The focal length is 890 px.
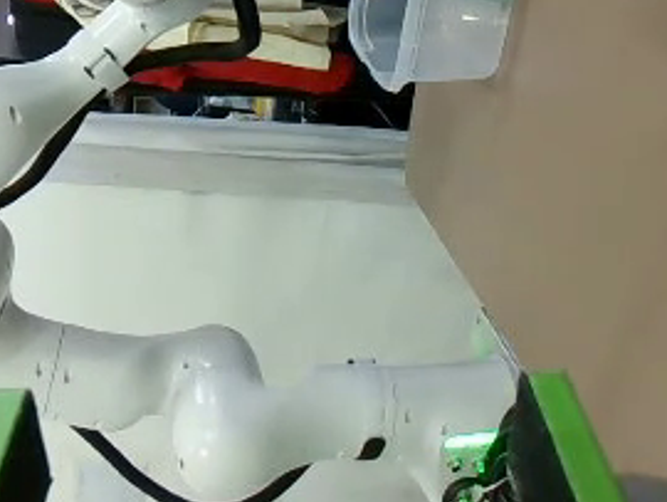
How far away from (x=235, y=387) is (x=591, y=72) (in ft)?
1.78

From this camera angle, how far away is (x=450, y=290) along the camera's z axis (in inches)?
85.10

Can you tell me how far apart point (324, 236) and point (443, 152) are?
1.14m

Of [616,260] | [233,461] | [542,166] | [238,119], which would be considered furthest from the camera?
[238,119]

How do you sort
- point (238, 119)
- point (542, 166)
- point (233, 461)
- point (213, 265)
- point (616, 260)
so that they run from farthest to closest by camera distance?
point (238, 119), point (213, 265), point (233, 461), point (542, 166), point (616, 260)

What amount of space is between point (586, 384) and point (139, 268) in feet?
5.10

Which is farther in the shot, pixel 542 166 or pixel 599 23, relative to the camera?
pixel 542 166

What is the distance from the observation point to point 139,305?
81.14 inches

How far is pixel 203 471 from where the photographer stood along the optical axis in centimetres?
93.5

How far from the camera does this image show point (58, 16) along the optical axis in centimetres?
199.3

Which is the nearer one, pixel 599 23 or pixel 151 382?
pixel 599 23

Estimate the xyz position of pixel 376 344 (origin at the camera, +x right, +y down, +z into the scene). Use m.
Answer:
(0.107, 0.231, 2.183)

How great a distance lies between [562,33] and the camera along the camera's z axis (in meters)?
0.67

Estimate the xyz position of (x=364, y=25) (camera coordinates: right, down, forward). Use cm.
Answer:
(3.2, -22.3, 87.1)

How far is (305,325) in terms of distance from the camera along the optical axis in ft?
7.01

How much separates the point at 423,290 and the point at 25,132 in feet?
4.90

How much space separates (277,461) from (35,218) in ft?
3.95

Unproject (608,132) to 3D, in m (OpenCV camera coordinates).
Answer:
(0.190, -0.078, 0.591)

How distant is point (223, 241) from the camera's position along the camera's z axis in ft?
6.68

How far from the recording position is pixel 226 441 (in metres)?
0.93

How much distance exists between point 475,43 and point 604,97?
0.19m

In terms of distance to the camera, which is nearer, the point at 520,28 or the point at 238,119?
the point at 520,28

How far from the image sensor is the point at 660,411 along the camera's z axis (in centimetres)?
51.1
